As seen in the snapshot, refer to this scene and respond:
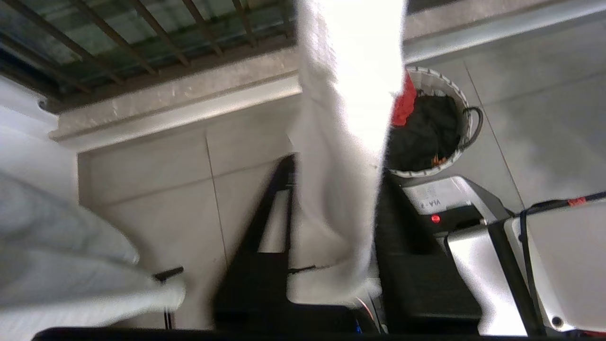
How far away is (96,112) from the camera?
1172mm

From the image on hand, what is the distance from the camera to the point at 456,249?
0.363 metres

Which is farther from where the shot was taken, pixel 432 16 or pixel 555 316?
pixel 432 16

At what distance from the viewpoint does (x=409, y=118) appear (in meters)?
0.968

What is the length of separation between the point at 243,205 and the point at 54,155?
2.571 feet

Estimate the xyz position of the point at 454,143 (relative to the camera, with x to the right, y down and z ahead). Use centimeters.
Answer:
(45.3, -9.1, 91.3)

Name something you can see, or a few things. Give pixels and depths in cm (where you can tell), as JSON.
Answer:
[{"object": "laundry basket", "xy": [466, 119], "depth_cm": 89.3}, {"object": "black garment", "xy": [426, 137], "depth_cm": 94.2}, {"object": "red cloth", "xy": [402, 102]}]

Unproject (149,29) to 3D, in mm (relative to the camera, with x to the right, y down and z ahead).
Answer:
(-483, -457, 963)

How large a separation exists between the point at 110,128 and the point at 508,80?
1640mm

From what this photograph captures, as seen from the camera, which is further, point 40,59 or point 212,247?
point 212,247

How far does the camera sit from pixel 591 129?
1.154 m

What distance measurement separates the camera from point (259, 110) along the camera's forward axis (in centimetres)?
137.5

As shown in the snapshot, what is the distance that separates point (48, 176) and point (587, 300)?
5.088ft

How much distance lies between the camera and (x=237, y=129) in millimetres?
1392

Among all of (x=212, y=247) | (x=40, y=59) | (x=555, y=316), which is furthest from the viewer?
(x=212, y=247)

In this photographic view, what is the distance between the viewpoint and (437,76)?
3.142 feet

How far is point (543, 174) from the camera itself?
1139mm

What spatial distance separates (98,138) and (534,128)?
1783 millimetres
